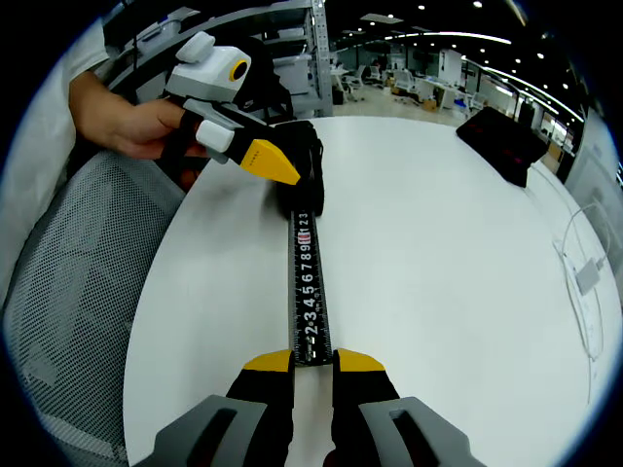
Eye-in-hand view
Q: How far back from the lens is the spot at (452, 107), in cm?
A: About 266.9 cm
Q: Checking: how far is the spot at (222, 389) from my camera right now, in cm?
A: About 10.9 cm
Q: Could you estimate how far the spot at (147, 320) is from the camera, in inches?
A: About 5.6 in
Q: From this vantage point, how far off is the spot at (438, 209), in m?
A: About 0.202 m
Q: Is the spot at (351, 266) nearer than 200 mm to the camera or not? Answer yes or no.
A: Yes
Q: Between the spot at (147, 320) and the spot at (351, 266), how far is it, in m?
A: About 0.204 m
